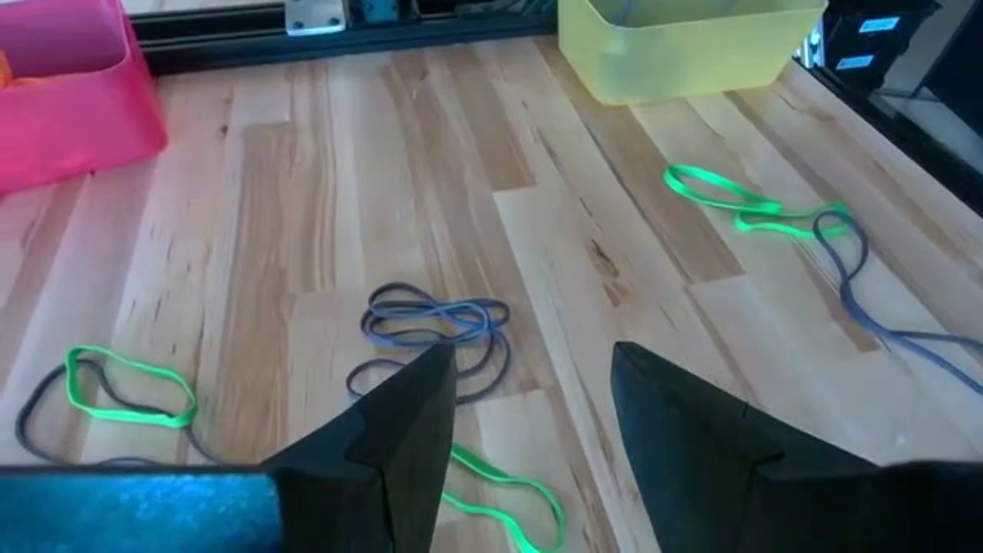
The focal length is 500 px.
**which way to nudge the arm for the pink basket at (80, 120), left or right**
Left.

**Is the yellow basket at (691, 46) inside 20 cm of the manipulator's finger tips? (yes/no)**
No.

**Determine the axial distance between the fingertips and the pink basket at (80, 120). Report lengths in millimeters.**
226 mm.

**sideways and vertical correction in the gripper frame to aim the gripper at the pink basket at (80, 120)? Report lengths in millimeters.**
Left 270 mm; up 44 mm.

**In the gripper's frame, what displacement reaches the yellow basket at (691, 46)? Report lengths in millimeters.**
Right 137 mm; up 94 mm; forward 314 mm.

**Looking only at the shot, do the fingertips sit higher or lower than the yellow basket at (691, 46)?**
Lower.

